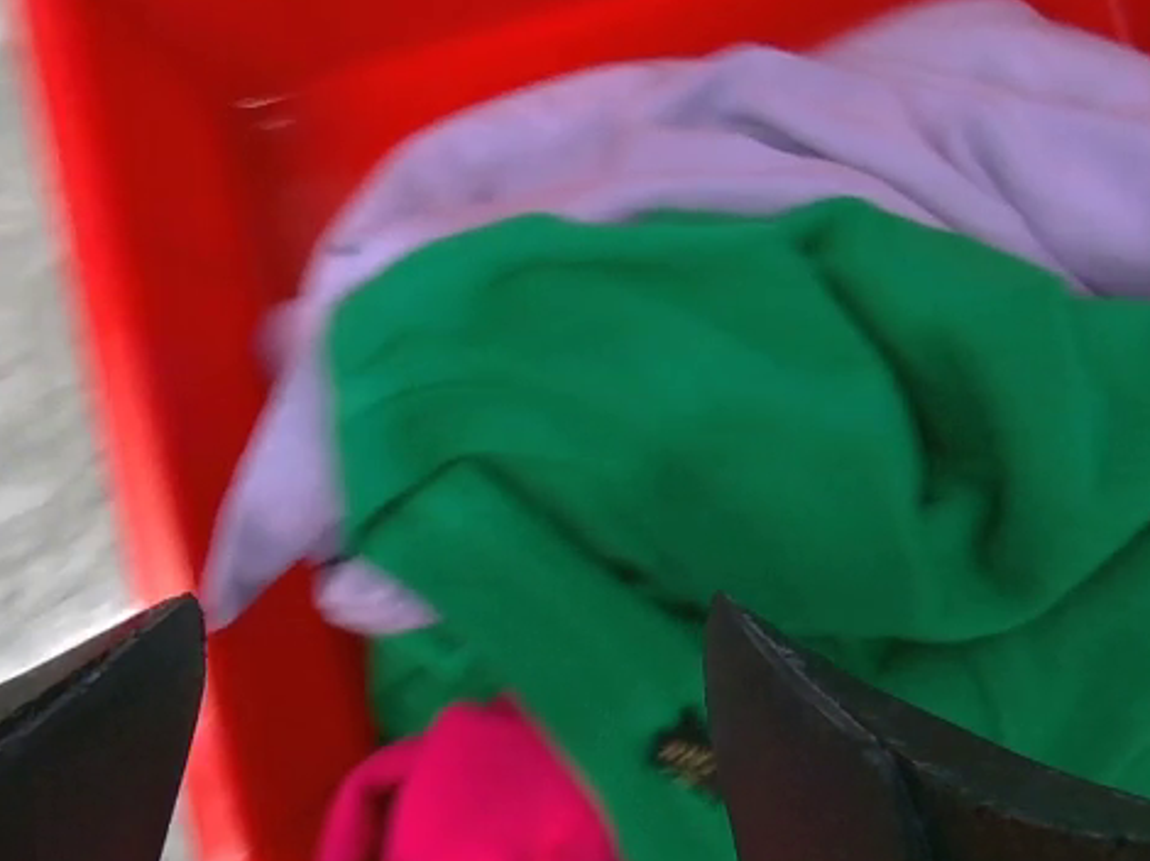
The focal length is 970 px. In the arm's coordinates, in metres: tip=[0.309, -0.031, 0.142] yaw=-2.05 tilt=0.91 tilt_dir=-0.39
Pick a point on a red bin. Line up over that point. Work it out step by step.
Red bin: at (226, 69)
Going straight down, the gripper lands at: (484, 604)
Gap right in the picture: about -0.076 m
Gap up in the picture: about 0.139 m
Picture right, in the arm's axes = (cos(yaw), sin(yaw)) = (cos(-2.05), sin(-2.05)) = (-0.461, -0.887)
Picture up, in the arm's axes = (-sin(yaw), cos(yaw)) = (0.887, -0.461)
Move = gap right * picture right + gap up * picture up = -0.076 * (-0.461, -0.887) + 0.139 * (0.887, -0.461) = (0.158, 0.003) m
Goal = tip + move = (0.309, -0.031) + (0.158, 0.003) = (0.467, -0.028) m
Length of the move = sqrt(0.158^2 + 0.003^2) = 0.158 m
Already lined up (within 0.02 m)? 0.158 >= 0.02, so no
